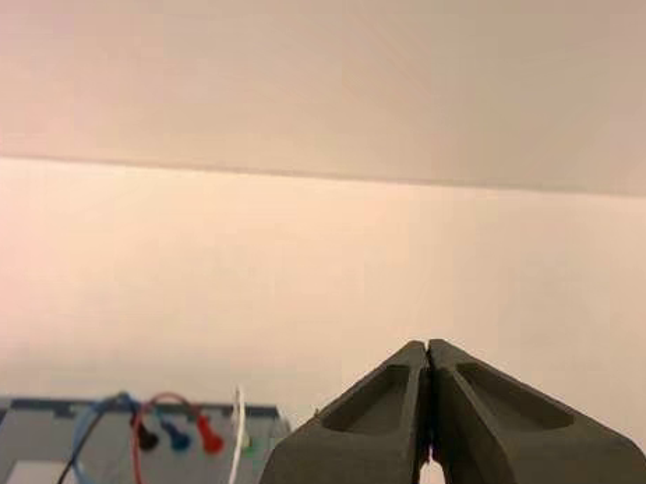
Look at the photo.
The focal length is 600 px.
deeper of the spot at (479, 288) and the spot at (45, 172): the spot at (45, 172)
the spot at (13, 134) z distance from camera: 819 mm
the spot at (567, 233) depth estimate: 619 mm
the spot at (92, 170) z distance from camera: 803 mm
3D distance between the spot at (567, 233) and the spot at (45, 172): 656 mm
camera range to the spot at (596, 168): 637 mm
